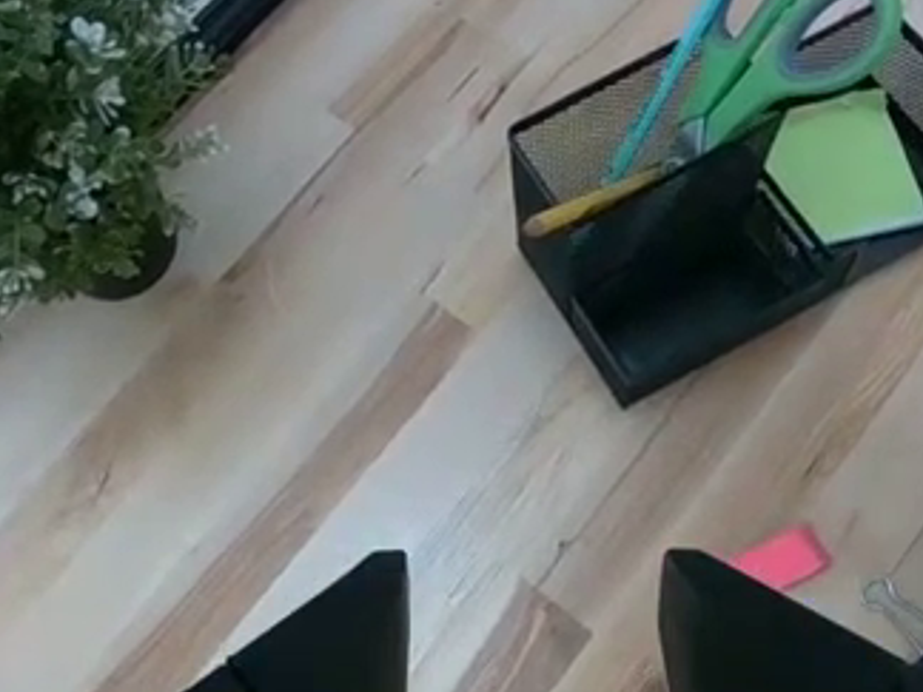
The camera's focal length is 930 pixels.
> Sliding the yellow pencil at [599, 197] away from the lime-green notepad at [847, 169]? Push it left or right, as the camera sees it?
left
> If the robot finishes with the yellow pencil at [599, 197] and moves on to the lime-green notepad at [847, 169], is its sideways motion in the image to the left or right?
right
